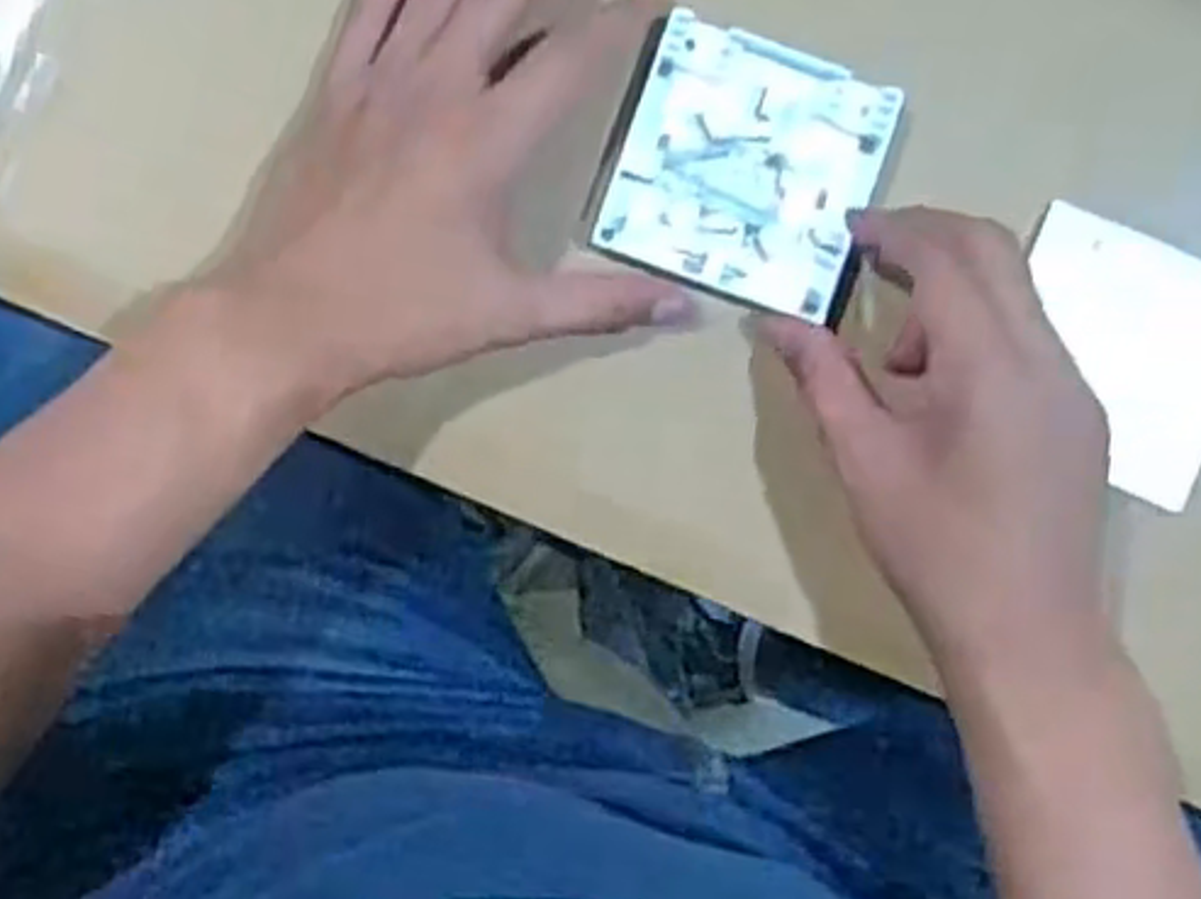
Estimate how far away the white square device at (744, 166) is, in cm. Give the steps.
Endpoints: (618, 110), (870, 203)
Actual span ~ 9.4 cm
Apparent span = sqrt((870 - 618)**2 + (203 - 110)**2) = 269 px
Focal length ~ 1450 px
Distance = focal length * actual span / apparent span = 1450 * 9.4 / 269 = 50.7 cm
